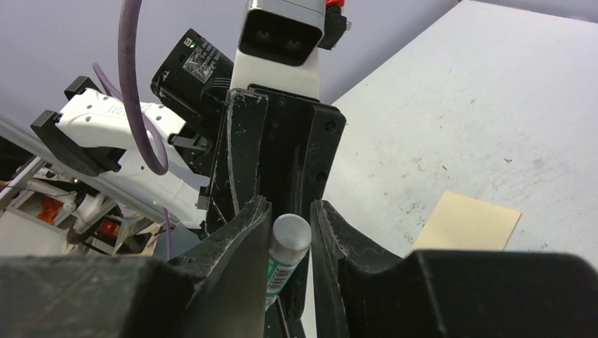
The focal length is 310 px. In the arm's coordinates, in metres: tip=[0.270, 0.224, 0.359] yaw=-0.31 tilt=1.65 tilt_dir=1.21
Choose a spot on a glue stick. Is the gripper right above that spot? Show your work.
Glue stick: pixel (291, 229)
Going straight down, the gripper lands: below the image
Error right in the image ≈ 0.001 m
Error up in the image ≈ -0.014 m, after correcting for the viewing angle (in raw pixels, the point is above the landing spot)
Image right, in the arm's axes = (cos(yaw), sin(yaw)) = (cos(-0.31), sin(-0.31)) = (0.952, -0.305)
Image up, in the arm's axes = (-sin(yaw), cos(yaw)) = (0.305, 0.952)
Move = error right × image right + error up × image up = 0.001 × (0.952, -0.305) + (-0.014) × (0.305, 0.952) = (-0.003, -0.014) m
Goal = tip + move = (0.270, 0.224) + (-0.003, -0.014) = (0.267, 0.210) m
Length of the move = √((-0.003)² + (-0.014)²) = 0.014 m
Lined up (within 0.02 m)? 0.014 < 0.02, so yes
